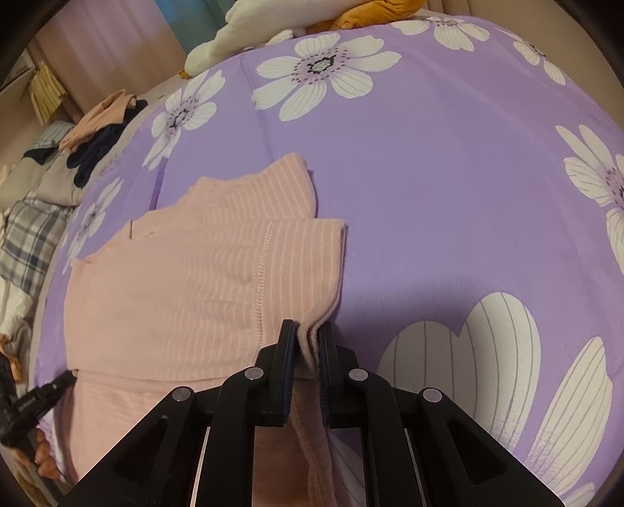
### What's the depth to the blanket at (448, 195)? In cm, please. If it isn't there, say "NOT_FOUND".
13.0 centimetres

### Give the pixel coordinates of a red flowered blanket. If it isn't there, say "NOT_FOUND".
NOT_FOUND

